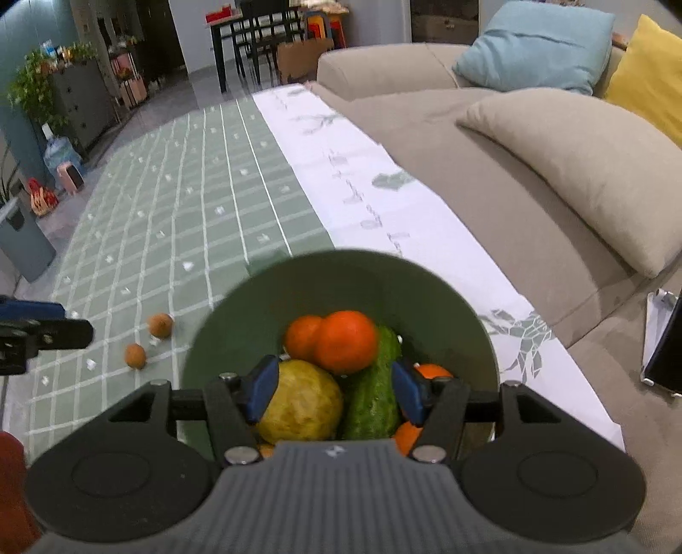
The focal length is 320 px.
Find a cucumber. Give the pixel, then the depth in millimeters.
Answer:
(375, 400), 199 millimeters

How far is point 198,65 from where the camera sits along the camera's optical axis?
11.568 feet

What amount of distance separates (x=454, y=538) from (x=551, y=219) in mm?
434

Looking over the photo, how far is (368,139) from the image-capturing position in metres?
0.52

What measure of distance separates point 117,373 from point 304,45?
8.325 feet

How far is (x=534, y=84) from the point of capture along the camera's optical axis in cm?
57.4

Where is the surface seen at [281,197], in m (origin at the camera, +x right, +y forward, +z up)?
(-0.078, 0.430, 0.125)

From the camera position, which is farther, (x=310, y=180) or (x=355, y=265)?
(x=310, y=180)

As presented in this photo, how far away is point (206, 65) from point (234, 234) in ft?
15.85

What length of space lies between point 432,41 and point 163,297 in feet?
11.41

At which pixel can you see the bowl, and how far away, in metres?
(341, 272), 0.245 metres

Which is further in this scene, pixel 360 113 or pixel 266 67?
pixel 266 67

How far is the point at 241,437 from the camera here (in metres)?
0.06

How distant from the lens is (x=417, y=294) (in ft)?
0.74

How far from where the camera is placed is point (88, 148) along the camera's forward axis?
2.07 m

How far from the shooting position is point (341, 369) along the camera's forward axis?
0.696 feet

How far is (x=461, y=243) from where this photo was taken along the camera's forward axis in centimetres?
34.1

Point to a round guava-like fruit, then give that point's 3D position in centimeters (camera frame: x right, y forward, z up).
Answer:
(304, 405), at (-2.0, 18.8, -7.3)

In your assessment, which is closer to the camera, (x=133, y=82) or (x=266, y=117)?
(x=266, y=117)

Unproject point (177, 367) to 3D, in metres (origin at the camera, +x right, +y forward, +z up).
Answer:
(-0.155, 0.276, -0.078)
